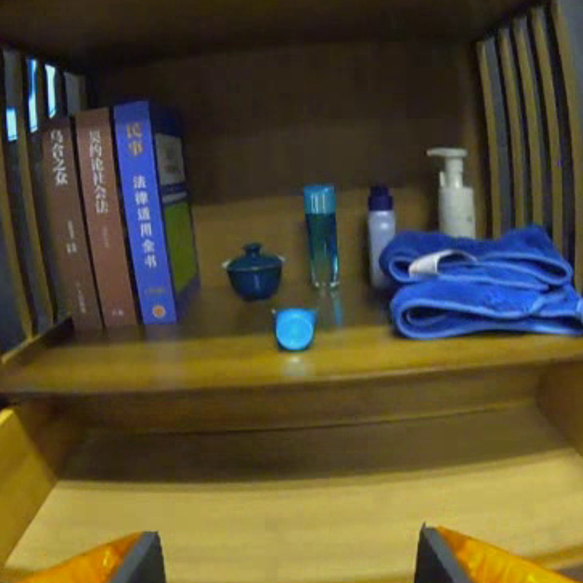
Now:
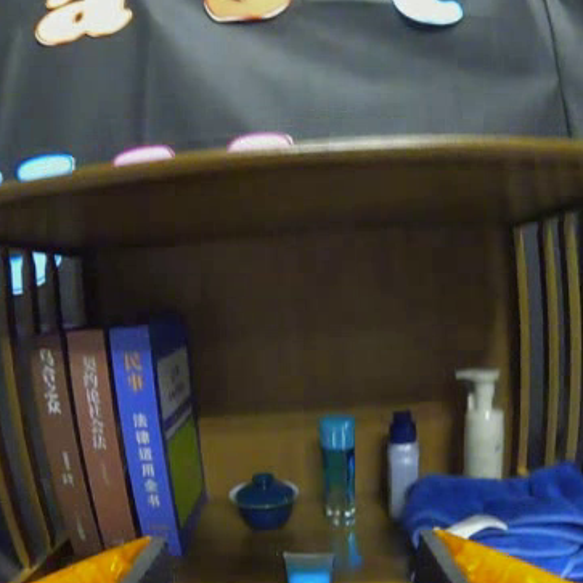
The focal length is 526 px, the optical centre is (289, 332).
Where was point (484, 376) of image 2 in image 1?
[452, 153]
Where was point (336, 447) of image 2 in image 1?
[318, 211]
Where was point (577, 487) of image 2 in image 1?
[542, 242]
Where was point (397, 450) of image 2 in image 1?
[376, 216]
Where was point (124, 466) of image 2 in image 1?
[124, 229]
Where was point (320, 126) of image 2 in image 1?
out of view
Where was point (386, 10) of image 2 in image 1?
out of view
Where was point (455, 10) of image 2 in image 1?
out of view
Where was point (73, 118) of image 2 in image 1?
out of view
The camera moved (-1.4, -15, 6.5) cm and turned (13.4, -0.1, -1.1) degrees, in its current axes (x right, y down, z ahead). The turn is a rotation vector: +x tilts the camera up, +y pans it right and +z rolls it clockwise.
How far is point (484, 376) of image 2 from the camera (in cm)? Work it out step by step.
Match in image 1: (452, 153)
Lens distortion: too large to triangulate
Estimated depth ≈ 53.3 cm
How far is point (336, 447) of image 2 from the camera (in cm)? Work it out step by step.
Match in image 1: (318, 211)
Lens distortion: too large to triangulate
Estimated depth ≈ 52.7 cm
